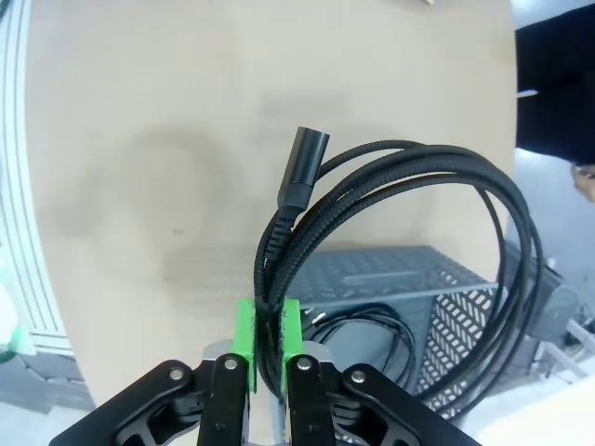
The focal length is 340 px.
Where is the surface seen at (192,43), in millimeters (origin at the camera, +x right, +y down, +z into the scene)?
(-104, -187, 290)

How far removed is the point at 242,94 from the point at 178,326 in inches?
10.86

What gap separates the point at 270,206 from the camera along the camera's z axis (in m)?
0.350

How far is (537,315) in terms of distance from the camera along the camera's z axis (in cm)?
111.1

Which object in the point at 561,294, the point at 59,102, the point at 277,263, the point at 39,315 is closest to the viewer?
the point at 277,263

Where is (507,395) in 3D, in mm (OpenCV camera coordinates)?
(1302, 1023, 1635)

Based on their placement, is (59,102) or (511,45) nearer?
(59,102)

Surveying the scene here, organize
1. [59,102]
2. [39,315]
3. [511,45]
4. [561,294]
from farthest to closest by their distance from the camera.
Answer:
[561,294] > [39,315] > [511,45] > [59,102]

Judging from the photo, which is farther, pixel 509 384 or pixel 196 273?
pixel 509 384

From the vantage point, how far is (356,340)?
409 mm

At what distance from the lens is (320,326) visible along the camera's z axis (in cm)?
38.4

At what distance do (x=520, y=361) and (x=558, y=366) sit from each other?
1.501 feet

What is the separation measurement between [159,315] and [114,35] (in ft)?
1.060

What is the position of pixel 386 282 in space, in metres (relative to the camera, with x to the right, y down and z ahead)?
(0.076, 0.045, 0.283)

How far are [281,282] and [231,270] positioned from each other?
245 mm

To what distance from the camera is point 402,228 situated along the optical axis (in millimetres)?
373

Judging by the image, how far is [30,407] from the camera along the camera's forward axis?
51.51 inches

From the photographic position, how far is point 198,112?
0.312m

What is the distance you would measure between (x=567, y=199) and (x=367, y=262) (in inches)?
67.67

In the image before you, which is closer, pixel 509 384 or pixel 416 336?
pixel 416 336

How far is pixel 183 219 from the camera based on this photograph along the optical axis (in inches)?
13.53

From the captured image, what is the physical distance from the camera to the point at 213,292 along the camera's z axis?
373mm

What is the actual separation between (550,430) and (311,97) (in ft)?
7.961
